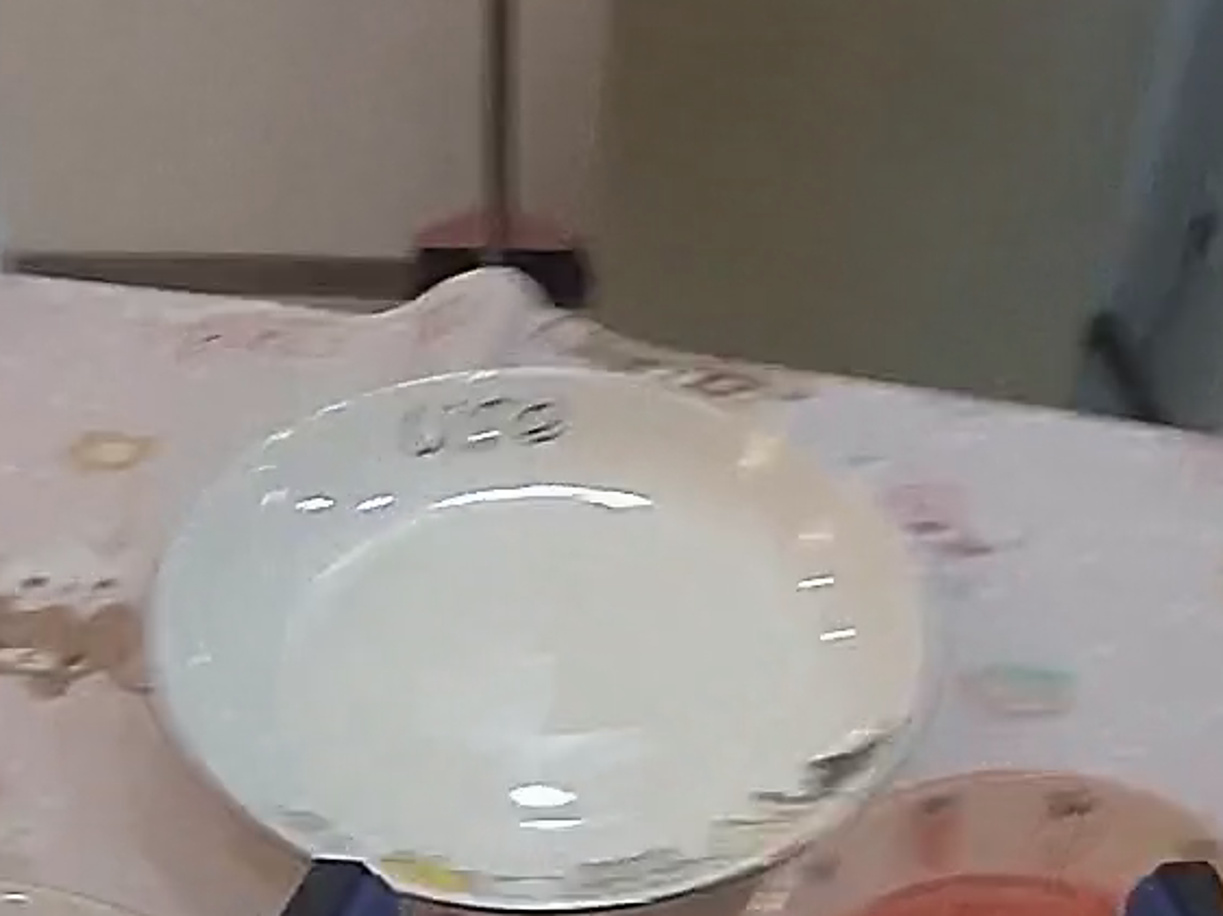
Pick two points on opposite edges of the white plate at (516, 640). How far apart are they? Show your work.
True size: about 19.5 cm
Edge pixels: (151, 639), (923, 639)
Size in pixels = 923 - 151 = 772 px
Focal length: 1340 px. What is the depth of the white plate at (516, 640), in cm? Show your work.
Depth = focal length * true size / size in pixels = 1340 * 19.5 / 772 = 33.8 cm
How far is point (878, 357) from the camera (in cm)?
138.4
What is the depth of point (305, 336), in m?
0.468
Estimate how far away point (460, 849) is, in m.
0.298
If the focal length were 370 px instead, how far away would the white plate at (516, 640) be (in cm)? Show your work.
Depth = focal length * true size / size in pixels = 370 * 19.5 / 772 = 9.3 cm
